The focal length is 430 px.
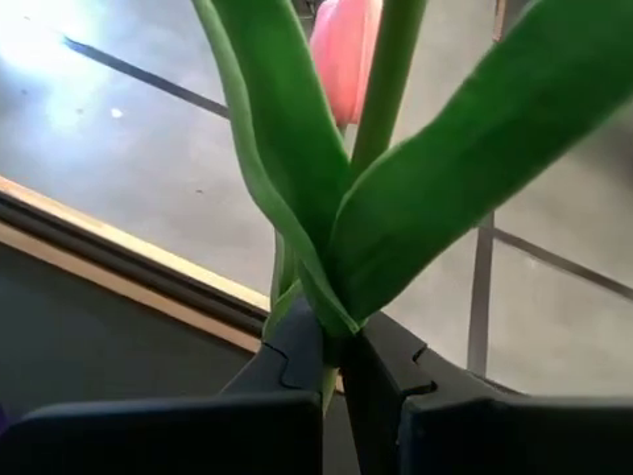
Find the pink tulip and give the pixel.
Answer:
[346,60]

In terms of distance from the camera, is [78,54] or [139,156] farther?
[78,54]

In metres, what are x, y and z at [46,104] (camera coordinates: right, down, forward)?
(-1.077, -0.528, 1.657)

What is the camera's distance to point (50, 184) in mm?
1448

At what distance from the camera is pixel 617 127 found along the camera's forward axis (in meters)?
3.176

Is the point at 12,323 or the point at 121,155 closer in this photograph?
the point at 12,323

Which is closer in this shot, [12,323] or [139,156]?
[12,323]

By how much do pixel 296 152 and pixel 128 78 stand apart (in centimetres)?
211.6

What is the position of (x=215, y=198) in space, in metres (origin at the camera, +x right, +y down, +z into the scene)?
(-0.390, -0.150, 1.640)

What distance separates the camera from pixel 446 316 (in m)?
1.631

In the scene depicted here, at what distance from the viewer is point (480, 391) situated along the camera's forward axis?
0.062 meters

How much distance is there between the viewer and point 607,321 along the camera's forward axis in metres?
1.889

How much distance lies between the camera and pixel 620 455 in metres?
0.038

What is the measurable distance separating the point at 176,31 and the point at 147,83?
576mm

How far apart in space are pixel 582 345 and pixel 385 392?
2037mm

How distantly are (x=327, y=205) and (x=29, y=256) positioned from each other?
0.370m

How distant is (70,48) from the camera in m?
1.911

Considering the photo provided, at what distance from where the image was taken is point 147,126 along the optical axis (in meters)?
1.756
